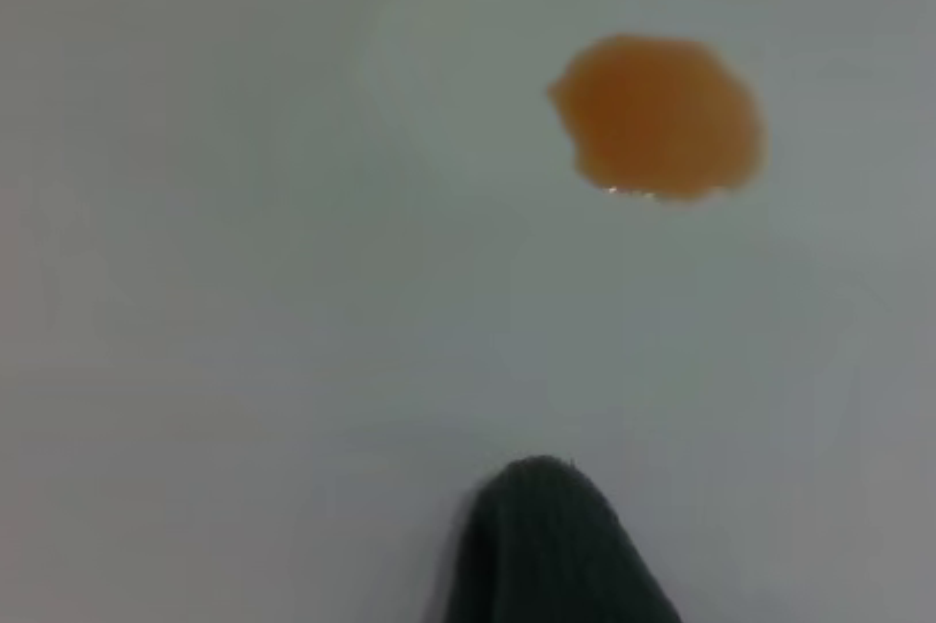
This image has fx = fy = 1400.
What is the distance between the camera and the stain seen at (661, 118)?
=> Estimated at 27.0 cm.
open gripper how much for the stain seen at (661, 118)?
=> About 4.0 cm.
